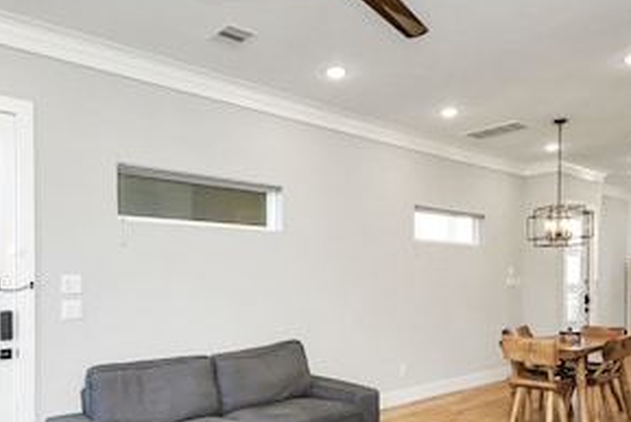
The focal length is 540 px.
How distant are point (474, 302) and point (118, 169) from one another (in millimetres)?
4434

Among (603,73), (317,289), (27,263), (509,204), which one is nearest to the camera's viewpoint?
(27,263)

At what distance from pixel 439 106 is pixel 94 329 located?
11.1ft

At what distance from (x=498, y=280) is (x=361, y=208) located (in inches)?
101

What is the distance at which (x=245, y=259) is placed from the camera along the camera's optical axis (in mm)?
4362

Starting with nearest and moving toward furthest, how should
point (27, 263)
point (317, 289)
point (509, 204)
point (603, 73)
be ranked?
point (27, 263) < point (603, 73) < point (317, 289) < point (509, 204)

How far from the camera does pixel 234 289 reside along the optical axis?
4.26 m

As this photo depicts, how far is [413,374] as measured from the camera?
5.59 m

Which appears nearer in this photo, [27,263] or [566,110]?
[27,263]

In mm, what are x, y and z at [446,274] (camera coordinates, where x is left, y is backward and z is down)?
(-1510, -6115, 764)

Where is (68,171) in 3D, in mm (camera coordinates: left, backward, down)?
(1575, -3548, -224)

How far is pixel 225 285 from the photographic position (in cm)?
421

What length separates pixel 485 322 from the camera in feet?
21.5

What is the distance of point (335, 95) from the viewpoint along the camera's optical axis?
15.4 feet

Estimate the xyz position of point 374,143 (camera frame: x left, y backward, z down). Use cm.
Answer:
(-60, -551, -64)

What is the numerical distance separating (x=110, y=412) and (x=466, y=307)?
171 inches

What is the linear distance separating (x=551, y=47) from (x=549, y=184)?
3.94m

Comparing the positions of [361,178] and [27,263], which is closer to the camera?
[27,263]

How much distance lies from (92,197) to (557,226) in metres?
4.58

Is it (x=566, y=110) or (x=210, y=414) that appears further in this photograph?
(x=566, y=110)

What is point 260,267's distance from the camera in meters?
4.45

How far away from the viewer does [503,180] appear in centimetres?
700

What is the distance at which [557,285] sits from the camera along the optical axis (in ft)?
23.7
